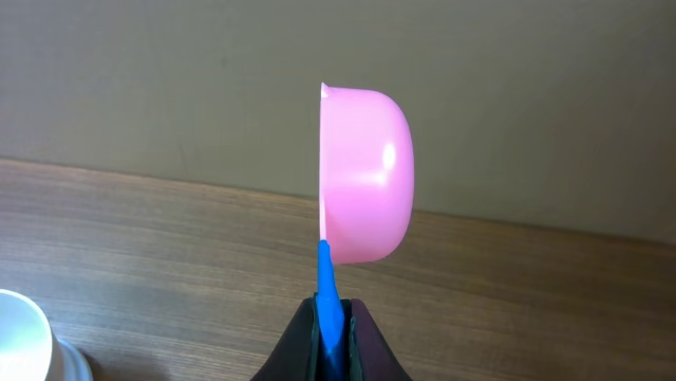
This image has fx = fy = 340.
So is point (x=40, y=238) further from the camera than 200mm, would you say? Yes.
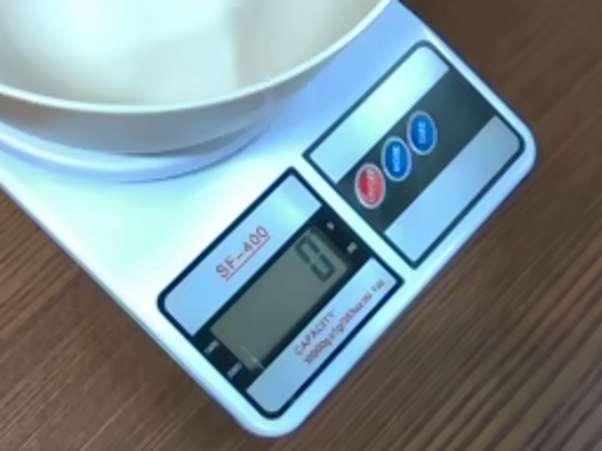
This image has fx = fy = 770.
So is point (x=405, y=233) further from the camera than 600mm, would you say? No.
